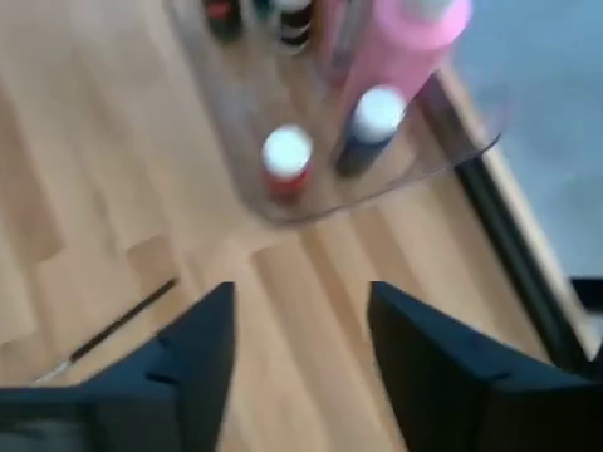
| the white cap at (288, 145) fingertip range (centimeters) | 14.3 |
